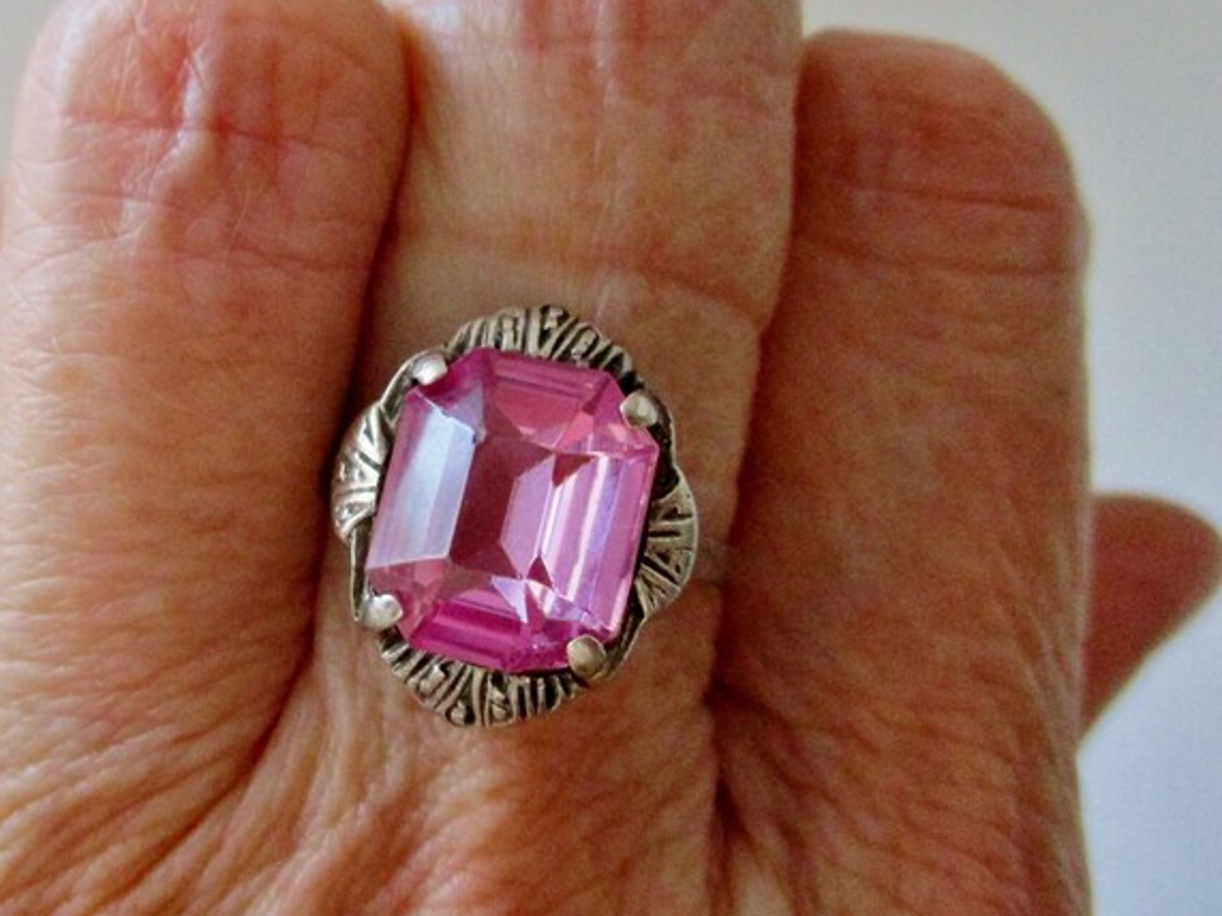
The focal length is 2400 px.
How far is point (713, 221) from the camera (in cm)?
11.7
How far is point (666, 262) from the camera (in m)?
0.117
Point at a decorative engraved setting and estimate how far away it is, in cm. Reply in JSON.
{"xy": [651, 563], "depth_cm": 11.4}
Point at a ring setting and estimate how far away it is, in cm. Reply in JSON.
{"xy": [514, 516], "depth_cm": 11.4}
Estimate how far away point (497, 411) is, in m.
0.114
